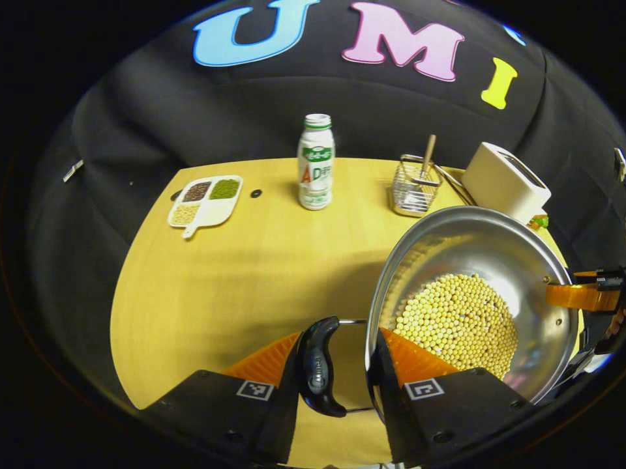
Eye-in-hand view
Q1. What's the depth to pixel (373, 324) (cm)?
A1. 11.1 cm

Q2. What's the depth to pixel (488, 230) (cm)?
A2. 17.1 cm

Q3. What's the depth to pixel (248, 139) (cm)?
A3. 52.0 cm

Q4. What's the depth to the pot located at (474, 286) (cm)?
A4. 18.6 cm

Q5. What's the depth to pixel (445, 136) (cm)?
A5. 50.5 cm

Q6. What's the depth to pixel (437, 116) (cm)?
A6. 44.7 cm

